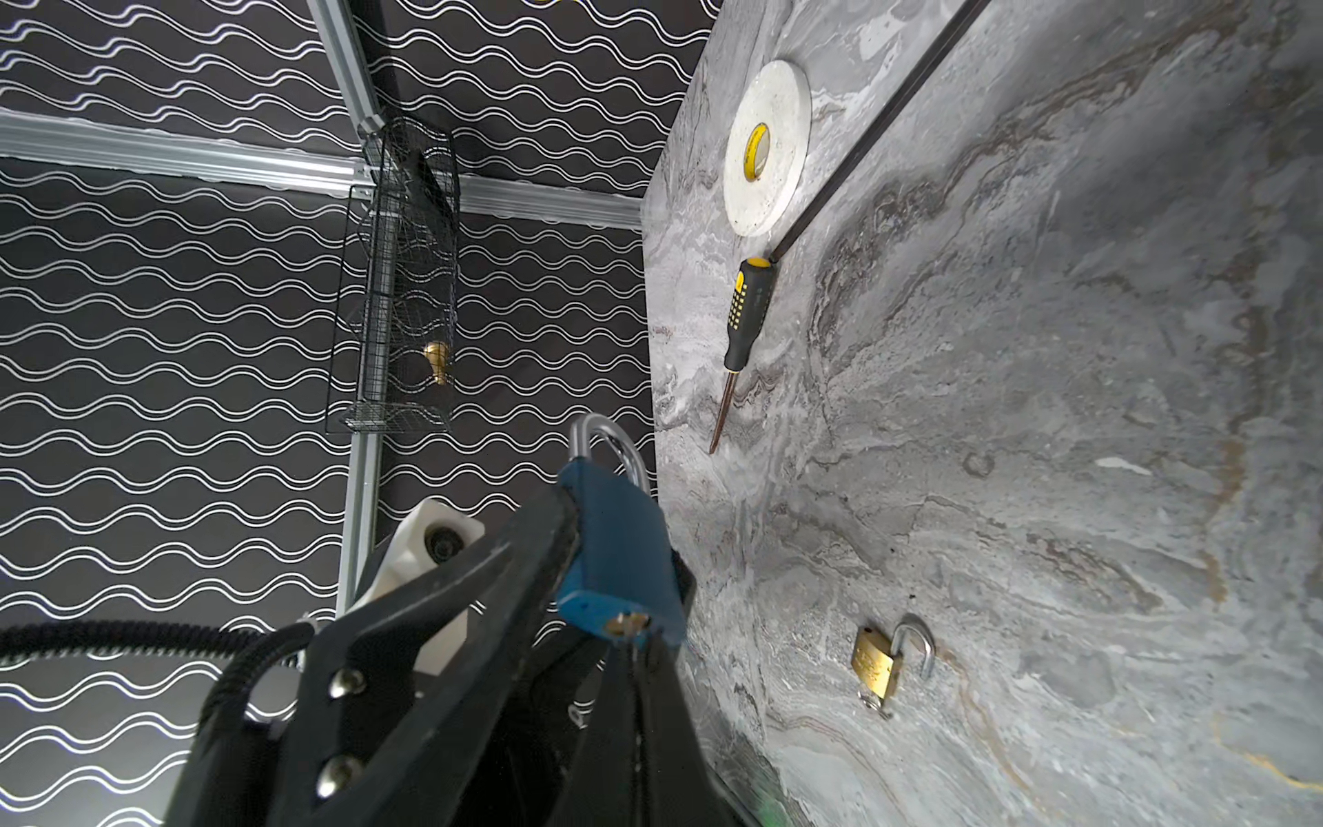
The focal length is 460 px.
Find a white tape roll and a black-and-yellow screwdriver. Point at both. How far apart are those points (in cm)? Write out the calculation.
White tape roll: pixel (777, 94), depth ≈ 35.0 cm
Black-and-yellow screwdriver: pixel (745, 315), depth ≈ 37.2 cm
Offset across the image ≈ 15.5 cm
Depth offset = 37.2 - 35.0 = 2.2 cm
Straight-line distance = √(offset across the image² + depth offset²) = √(15.5² + 2.2²) = 15.7 cm
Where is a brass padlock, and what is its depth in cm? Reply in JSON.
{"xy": [877, 666], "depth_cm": 25.1}
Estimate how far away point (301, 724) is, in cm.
9.9
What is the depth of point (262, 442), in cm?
58.4
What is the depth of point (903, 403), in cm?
24.8
